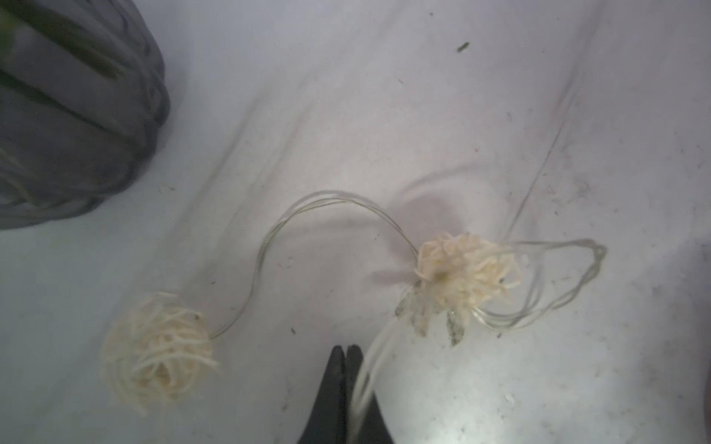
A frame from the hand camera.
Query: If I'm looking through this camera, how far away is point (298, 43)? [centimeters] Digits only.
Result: 12.4
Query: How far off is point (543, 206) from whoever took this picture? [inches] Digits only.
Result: 4.5
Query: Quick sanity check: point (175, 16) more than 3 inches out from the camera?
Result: Yep.
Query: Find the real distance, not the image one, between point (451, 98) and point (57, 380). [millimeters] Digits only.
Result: 201
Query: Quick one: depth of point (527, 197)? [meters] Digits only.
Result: 0.114
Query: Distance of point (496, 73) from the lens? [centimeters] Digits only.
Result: 12.4
